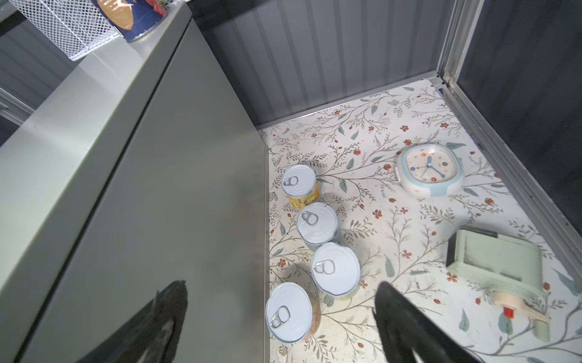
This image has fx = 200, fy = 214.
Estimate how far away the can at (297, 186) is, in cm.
40.6
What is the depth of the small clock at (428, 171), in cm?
39.2
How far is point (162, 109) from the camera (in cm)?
22.6
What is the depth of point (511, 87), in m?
0.39
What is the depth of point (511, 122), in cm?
39.8
